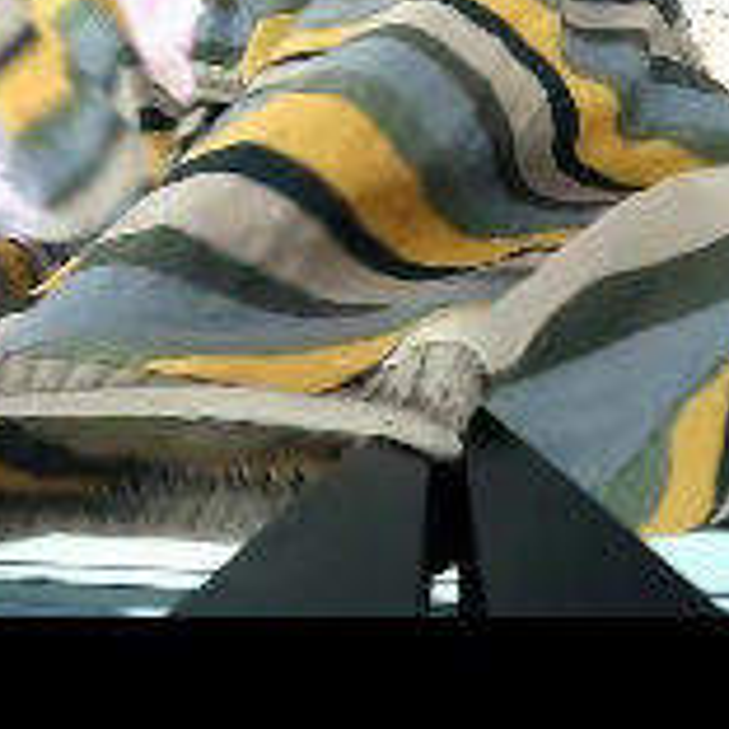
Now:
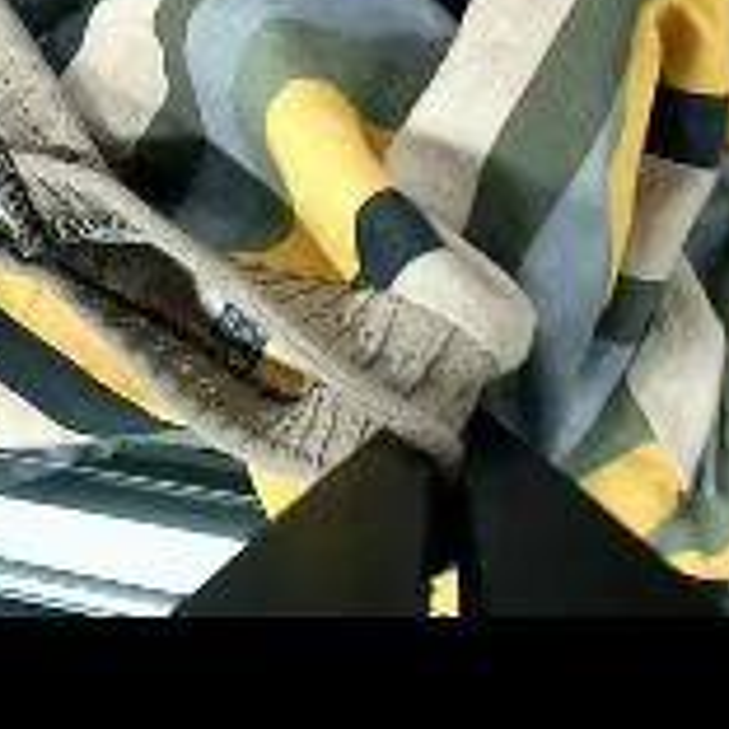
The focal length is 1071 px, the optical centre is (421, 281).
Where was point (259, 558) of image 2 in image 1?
on the gripper
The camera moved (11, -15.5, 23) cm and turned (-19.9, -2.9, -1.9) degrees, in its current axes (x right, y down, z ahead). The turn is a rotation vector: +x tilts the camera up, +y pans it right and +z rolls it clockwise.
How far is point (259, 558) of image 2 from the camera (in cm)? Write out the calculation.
Match in image 1: it moves with the camera, so can't triangulate
Depth by eye ≈ 12.8 cm
